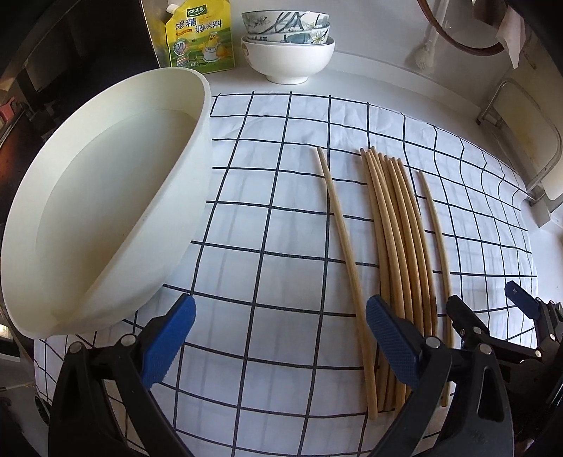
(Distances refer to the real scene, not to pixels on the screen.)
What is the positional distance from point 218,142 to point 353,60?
0.30 metres

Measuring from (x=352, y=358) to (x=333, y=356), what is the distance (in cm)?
1.4

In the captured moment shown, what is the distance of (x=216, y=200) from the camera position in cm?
17.6

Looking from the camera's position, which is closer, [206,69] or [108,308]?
[108,308]

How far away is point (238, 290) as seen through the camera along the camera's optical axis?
14.5 cm

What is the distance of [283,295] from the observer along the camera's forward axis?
144 millimetres

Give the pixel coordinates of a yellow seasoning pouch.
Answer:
(199, 35)

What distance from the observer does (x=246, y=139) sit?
0.20m

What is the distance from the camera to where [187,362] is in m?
0.12

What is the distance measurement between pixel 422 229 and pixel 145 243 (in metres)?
0.20

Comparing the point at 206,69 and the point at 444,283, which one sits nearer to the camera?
the point at 444,283

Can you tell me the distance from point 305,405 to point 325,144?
0.23 m

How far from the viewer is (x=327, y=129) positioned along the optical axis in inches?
8.24

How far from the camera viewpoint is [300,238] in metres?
0.16

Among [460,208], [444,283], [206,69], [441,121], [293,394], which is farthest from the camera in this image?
[206,69]

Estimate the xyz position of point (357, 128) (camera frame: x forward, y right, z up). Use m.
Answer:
(0.211, 0.086, 0.121)

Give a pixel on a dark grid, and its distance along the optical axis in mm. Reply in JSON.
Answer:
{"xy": [274, 197], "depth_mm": 177}

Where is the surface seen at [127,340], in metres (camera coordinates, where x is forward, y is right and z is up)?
(0.063, -0.063, -0.043)

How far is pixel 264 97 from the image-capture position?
22.1 centimetres

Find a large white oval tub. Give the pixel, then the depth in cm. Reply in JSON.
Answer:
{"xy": [105, 197], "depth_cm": 15.2}
